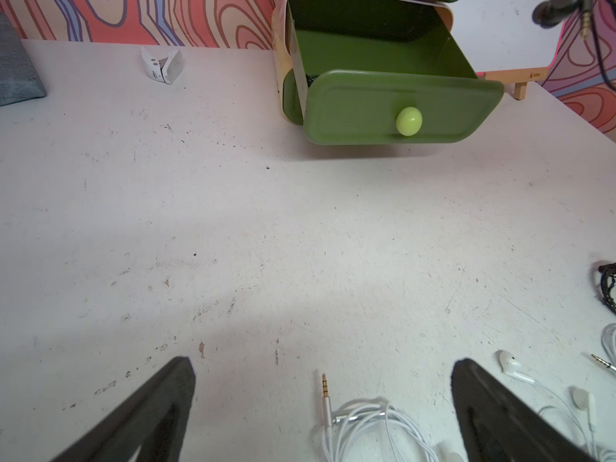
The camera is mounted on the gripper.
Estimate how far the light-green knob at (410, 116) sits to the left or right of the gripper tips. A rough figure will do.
From here, 8 cm to the right.

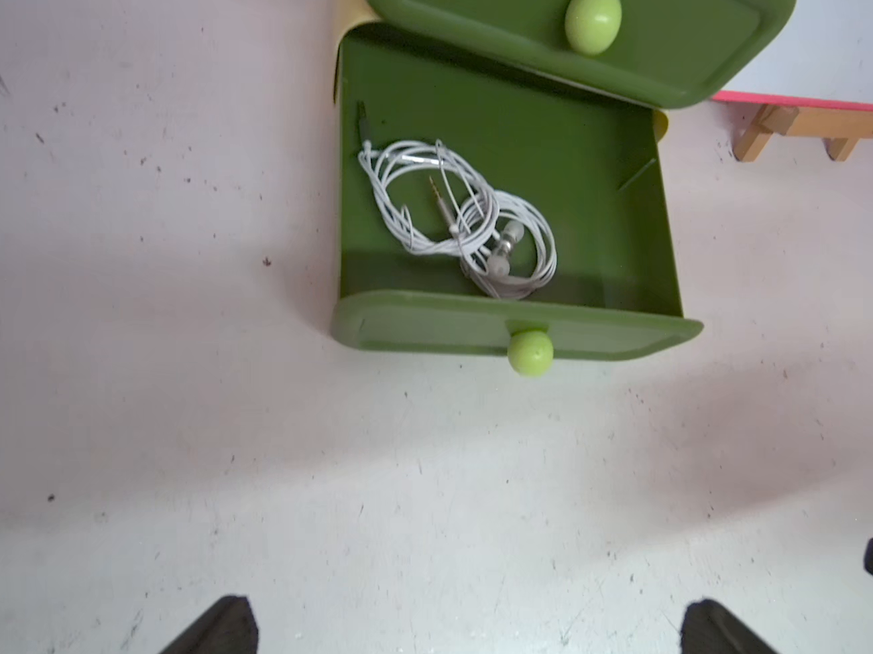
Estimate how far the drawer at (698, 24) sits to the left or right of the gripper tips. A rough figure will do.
From here, 10 cm to the right.

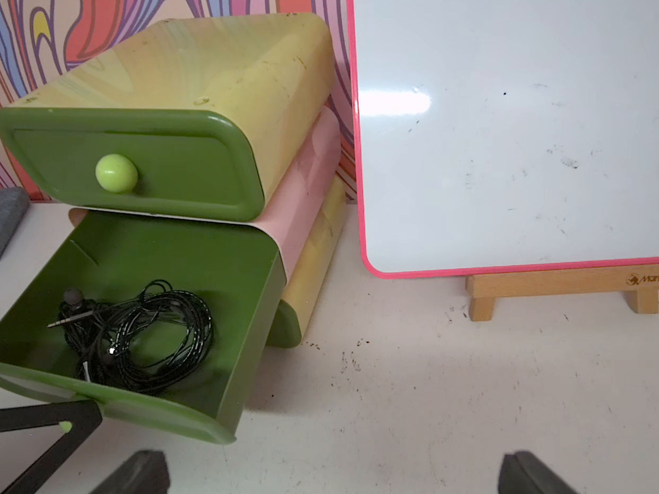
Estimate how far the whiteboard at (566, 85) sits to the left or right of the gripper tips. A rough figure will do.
From here, 19 cm to the right.

